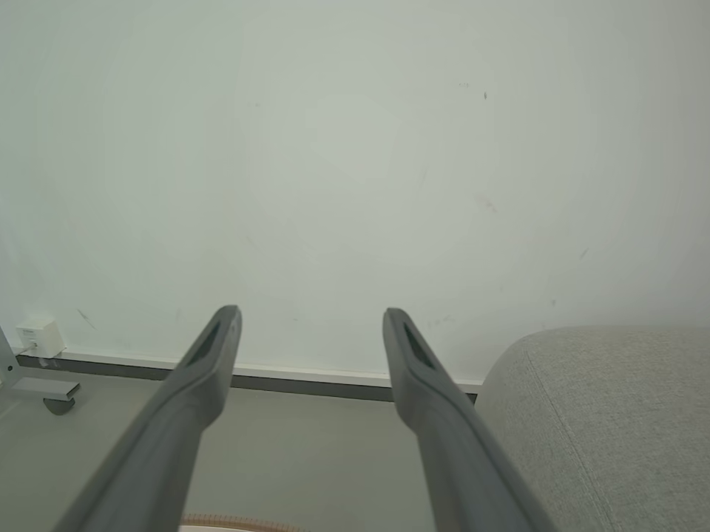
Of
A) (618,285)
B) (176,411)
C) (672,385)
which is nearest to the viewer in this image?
(176,411)

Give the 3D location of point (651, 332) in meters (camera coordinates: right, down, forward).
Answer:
(0.314, 0.072, 0.402)

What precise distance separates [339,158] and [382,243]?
0.166m

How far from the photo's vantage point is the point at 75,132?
65.8cm

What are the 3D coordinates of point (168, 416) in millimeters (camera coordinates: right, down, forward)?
(-38, 31, 68)

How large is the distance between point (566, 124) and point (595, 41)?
0.107 metres

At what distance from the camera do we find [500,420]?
39.7 cm

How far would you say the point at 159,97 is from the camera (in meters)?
0.620

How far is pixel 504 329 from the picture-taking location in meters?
0.704

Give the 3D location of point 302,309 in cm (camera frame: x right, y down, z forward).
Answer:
(-11.1, 9.2, 74.3)

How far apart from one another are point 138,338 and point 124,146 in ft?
1.481

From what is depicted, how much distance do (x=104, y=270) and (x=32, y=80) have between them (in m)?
0.390

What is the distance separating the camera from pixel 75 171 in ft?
2.258

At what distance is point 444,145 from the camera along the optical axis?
1.965 ft

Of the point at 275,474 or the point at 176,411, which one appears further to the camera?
the point at 275,474

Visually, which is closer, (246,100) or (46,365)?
(246,100)

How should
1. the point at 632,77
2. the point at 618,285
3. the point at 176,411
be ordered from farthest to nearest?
1. the point at 618,285
2. the point at 632,77
3. the point at 176,411

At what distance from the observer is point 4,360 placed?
2.347 feet

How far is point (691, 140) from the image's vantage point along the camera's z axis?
557 millimetres

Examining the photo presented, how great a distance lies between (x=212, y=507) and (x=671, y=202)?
88.1 cm

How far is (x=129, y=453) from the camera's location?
0.191 feet

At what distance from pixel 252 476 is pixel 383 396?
321mm

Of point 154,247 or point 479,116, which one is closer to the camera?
point 479,116
